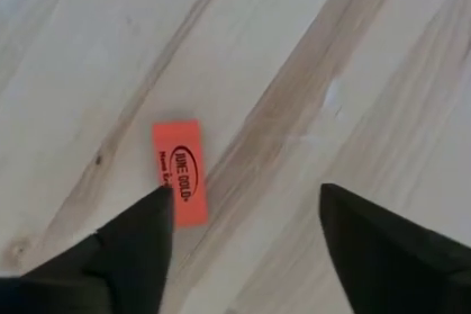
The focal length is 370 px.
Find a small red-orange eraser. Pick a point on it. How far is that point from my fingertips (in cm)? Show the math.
Where the fingertips would meet: pixel (244, 196), depth ~ 11.0 cm
Small red-orange eraser: pixel (177, 135), depth ~ 15.7 cm
Ahead = object depth - fingertip depth = 15.7 - 11.0 = 4.7 cm
Right of the fingertips ~ -2.5 cm
Down from the fingertips ~ -1.8 cm
Straight-line distance = sqrt(ahead**2 + right**2 + down**2) = sqrt(4.7**2 + (-2.5)**2 + (-1.8)**2) = 5.6 cm
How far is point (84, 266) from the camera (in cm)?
6.1
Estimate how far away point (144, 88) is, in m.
0.160
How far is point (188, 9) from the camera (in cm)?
15.7
